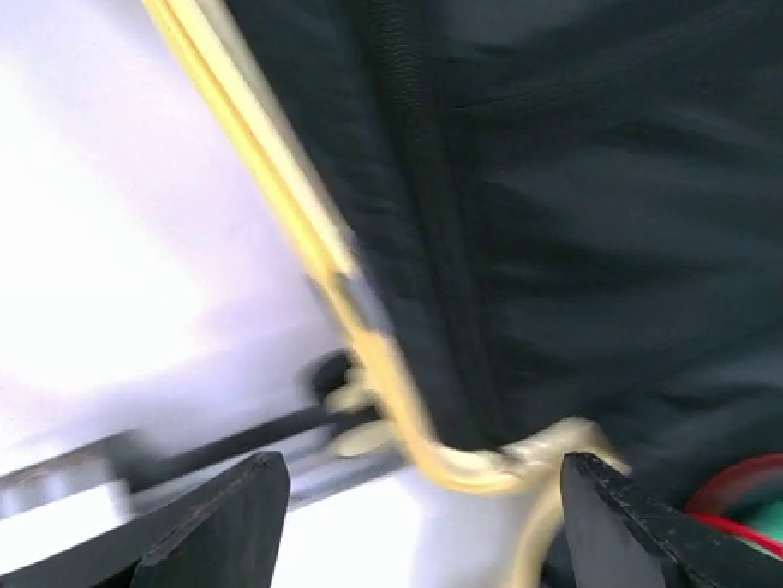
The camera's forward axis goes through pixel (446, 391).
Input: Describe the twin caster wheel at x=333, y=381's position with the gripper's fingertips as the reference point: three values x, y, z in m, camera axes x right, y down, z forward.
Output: [-0.062, -0.023, 0.253]
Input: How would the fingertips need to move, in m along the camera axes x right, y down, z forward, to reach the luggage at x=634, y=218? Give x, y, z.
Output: [0.077, -0.082, 0.103]
